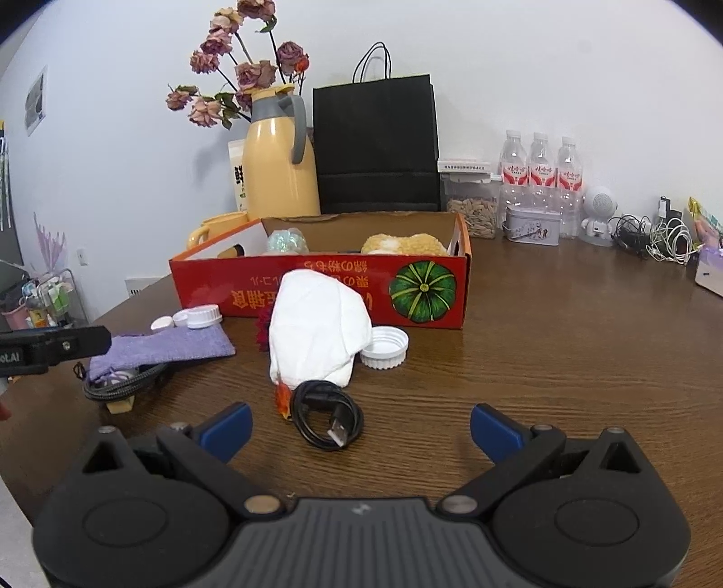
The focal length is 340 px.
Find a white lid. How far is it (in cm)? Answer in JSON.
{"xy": [384, 347], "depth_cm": 25.7}
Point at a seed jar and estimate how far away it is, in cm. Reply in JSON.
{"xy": [472, 208], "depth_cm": 58.5}
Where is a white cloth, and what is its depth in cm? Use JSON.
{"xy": [316, 330], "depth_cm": 25.8}
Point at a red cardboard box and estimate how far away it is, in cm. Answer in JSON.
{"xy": [380, 273], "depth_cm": 29.1}
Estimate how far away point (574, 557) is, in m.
0.04
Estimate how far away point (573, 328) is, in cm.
29.2
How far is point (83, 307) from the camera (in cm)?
136.8
